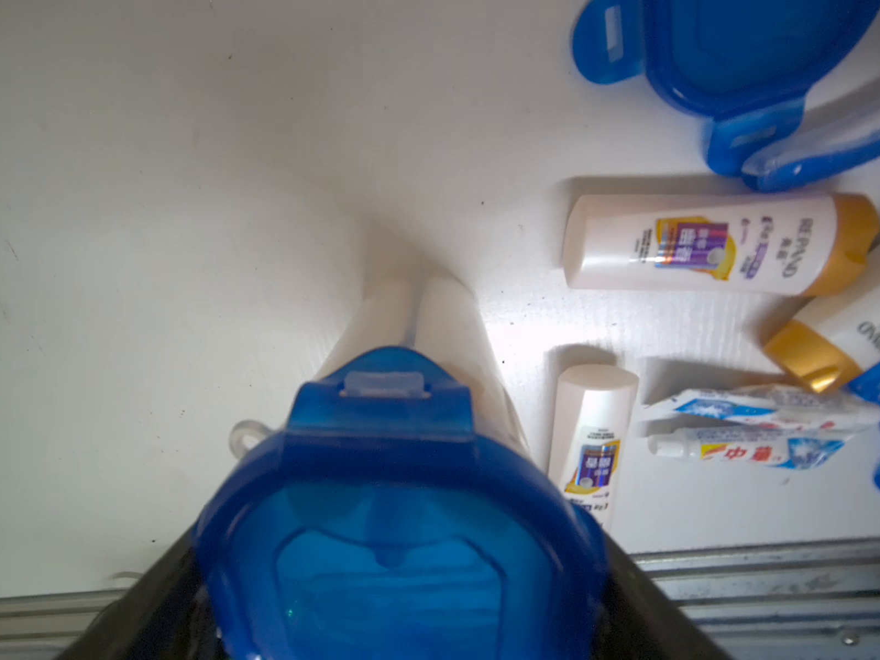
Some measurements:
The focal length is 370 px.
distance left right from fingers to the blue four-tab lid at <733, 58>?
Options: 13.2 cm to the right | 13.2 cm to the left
13.2 cm to the right
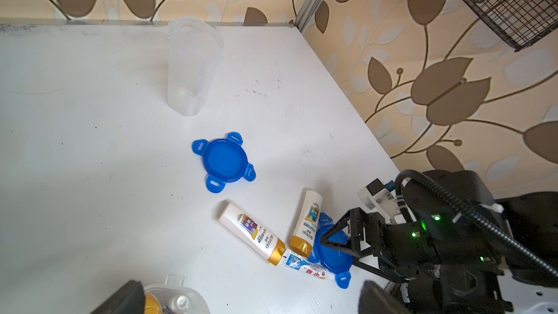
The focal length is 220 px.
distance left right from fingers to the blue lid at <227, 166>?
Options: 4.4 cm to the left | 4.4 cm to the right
4.4 cm to the left
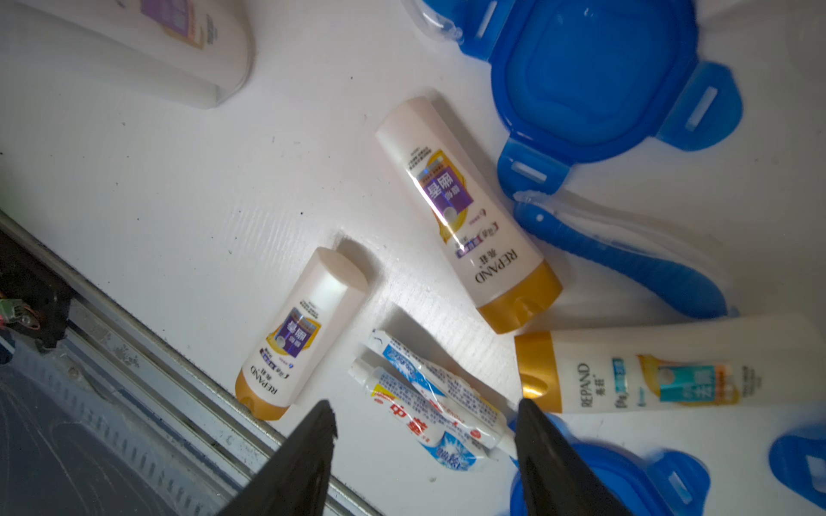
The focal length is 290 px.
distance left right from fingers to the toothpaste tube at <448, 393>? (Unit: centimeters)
1.6 cm to the right
